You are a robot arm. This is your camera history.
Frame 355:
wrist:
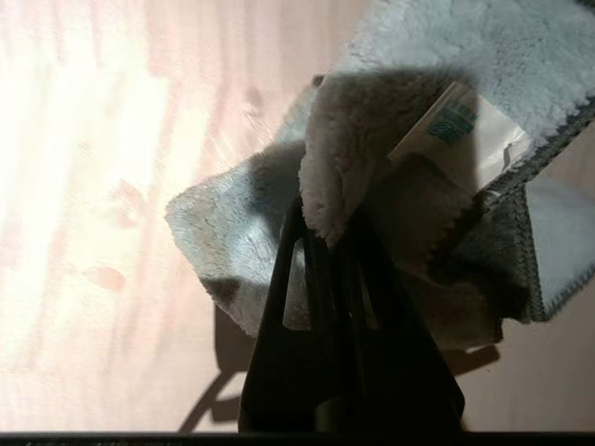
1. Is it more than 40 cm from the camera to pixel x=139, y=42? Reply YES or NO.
NO
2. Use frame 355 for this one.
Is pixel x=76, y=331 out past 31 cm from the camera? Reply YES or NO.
NO
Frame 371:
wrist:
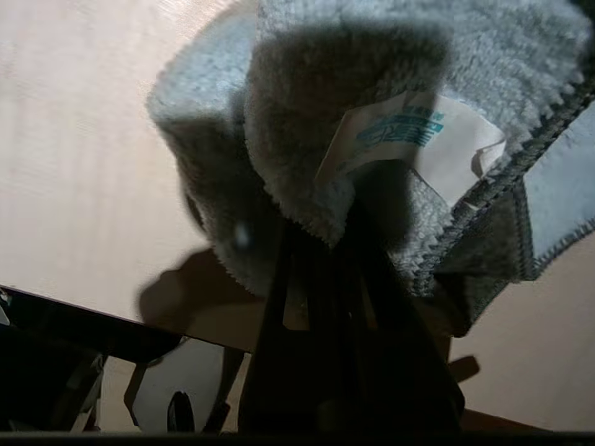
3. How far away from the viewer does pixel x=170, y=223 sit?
Approximately 16.6 cm.
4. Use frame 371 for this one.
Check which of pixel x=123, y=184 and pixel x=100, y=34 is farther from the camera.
Pixel x=123, y=184 is further away.
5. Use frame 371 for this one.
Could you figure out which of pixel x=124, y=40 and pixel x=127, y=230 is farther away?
I think pixel x=127, y=230.
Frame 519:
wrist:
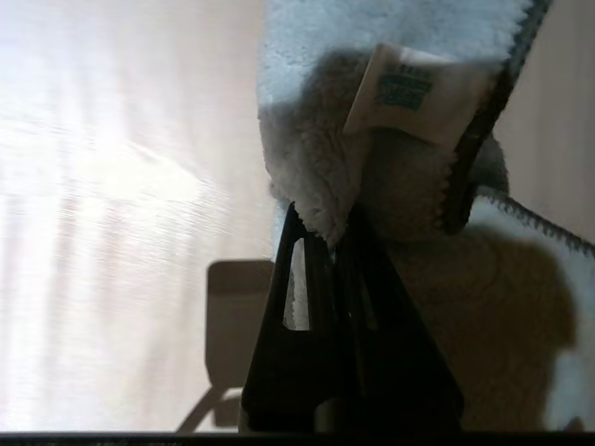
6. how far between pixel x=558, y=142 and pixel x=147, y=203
Roughly 17.2 cm in a straight line.
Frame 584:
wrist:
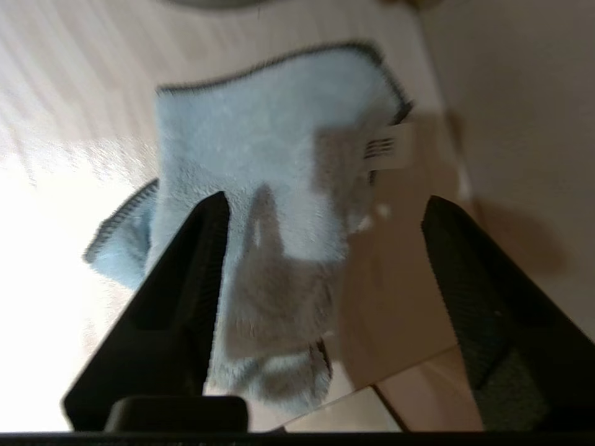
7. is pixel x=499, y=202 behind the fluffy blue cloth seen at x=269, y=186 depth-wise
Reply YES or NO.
YES
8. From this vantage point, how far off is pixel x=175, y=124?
It's 18.2 cm away.
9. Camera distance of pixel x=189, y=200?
Approximately 16.8 cm.
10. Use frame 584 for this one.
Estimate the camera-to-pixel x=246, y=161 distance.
Around 17.2 cm.
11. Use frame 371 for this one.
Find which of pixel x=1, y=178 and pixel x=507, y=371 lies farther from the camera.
The more distant is pixel x=507, y=371.
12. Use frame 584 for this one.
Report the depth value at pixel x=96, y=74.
20.9 cm or so.
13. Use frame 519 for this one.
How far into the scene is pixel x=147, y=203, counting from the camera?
Roughly 15.8 cm.
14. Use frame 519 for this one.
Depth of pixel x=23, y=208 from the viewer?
It's about 15.3 cm away.
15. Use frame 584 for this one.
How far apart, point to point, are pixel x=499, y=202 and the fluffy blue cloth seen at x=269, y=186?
12.4 cm or so.
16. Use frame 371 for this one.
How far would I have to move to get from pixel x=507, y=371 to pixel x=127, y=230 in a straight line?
Roughly 19.3 cm in a straight line.
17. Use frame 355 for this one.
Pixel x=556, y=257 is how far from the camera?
19.5 cm from the camera.
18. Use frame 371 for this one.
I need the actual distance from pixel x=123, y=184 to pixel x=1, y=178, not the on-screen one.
Best guess: 4.8 cm.
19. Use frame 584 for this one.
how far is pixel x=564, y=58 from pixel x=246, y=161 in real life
12.2 cm
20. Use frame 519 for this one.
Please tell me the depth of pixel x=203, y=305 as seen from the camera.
About 16.7 cm.
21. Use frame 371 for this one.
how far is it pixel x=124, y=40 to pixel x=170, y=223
That's roughly 6.9 cm.
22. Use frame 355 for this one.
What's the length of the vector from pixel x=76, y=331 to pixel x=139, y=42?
About 13.2 cm apart.
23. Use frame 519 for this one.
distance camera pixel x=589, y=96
Around 16.6 cm.
